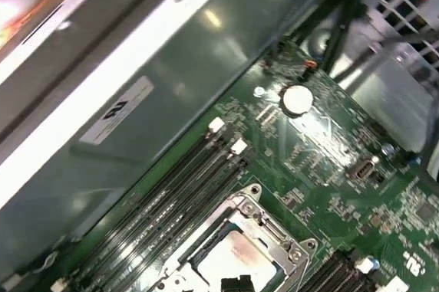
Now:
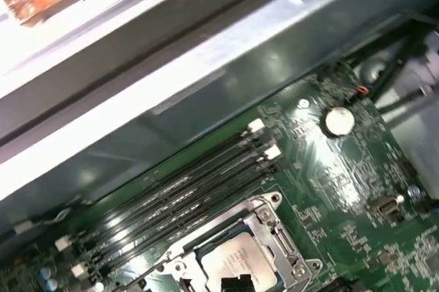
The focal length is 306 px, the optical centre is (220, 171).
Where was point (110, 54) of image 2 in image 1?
[6, 104]
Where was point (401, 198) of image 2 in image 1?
[375, 158]
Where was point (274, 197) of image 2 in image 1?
[254, 189]
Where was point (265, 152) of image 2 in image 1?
[232, 148]
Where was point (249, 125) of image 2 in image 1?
[210, 126]
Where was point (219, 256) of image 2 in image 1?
[214, 260]
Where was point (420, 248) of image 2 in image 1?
[408, 202]
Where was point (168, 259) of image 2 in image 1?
[166, 275]
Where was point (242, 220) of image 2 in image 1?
[228, 219]
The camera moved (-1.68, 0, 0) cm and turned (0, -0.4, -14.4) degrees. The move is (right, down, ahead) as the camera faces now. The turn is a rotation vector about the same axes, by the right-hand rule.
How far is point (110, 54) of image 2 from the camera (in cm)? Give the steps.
Same point in image 1: (6, 104)
Lens distortion: small
With the camera's turn undone = (6, 104) rotated by (0, 0.4, 14.4) degrees = (32, 54)
Disparity in x = 32 - 110 = -78 px
Pixels from centre = 32 - 220 = -188 px
Depth = (focal length × move right - pixels from centre × move ahead) / disparity = (306 × (-1.68) - (-188) × 0) / (-78) = (-514.08 - 0) / (-78) = -514.08 / (-78) = 6.6 cm
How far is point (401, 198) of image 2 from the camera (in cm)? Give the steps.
Same point in image 1: (375, 158)
Lens distortion: small
With the camera's turn undone = (375, 158) rotated by (0, 0.4, 14.4) degrees = (376, 197)
Disparity in x = 376 - 401 = -25 px
Pixels from centre = 376 - 220 = 156 px
Depth = (focal length × move right - pixels from centre × move ahead) / disparity = (306 × (-1.68) - 156 × 0) / (-25) = (-514.08 - 0) / (-25) = -514.08 / (-25) = 20.6 cm
